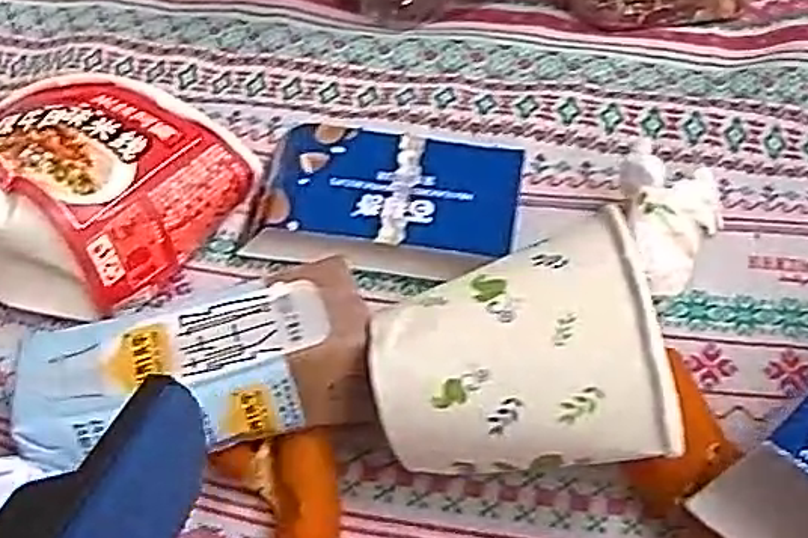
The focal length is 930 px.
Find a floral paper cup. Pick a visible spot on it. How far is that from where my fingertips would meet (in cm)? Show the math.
Where the fingertips would meet: at (534, 381), depth ≈ 13.1 cm
Floral paper cup: at (526, 356), depth ≈ 25.0 cm
Ahead = object depth − fingertip depth = 25.0 − 13.1 = 11.9 cm
Right of the fingertips ≈ -0.2 cm
Down from the fingertips ≈ 2.5 cm
Straight-line distance = √(ahead² + right² + down²) = √(11.9² + (-0.2)² + 2.5²) = 12.2 cm
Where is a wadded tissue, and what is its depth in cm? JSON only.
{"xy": [677, 222], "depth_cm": 33.3}
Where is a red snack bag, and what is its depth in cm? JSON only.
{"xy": [80, 198], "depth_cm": 29.4}
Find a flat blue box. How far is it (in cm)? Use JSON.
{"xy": [391, 198], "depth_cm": 34.2}
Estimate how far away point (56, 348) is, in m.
0.27
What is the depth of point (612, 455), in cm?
24.6
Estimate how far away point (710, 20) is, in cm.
45.9
